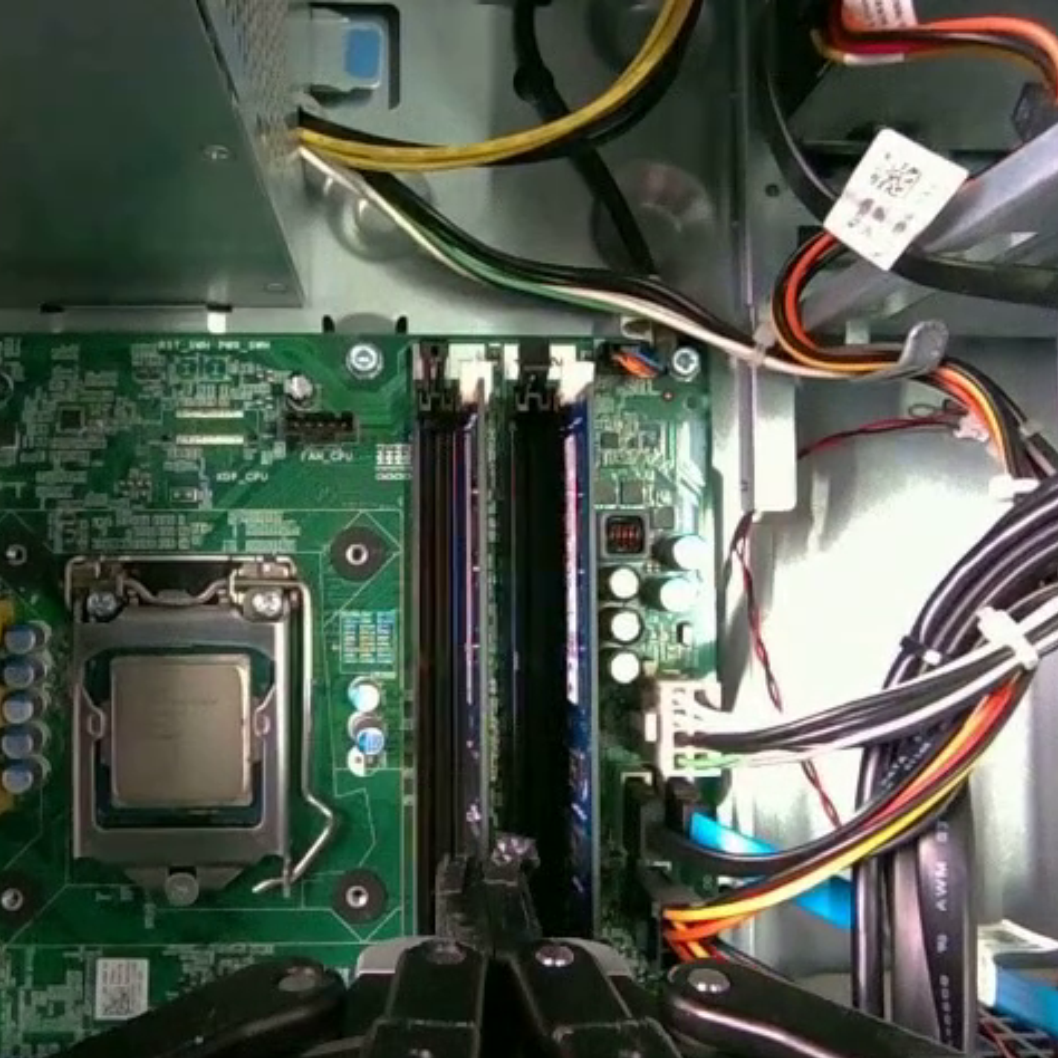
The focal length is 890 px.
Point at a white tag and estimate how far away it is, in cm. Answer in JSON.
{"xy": [893, 199], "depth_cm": 12.9}
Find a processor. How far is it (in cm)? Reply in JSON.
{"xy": [175, 724], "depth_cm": 18.9}
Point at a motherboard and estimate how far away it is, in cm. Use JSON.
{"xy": [166, 447], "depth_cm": 19.7}
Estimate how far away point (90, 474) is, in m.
0.20
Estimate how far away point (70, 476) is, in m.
0.20
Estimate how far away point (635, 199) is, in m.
0.21
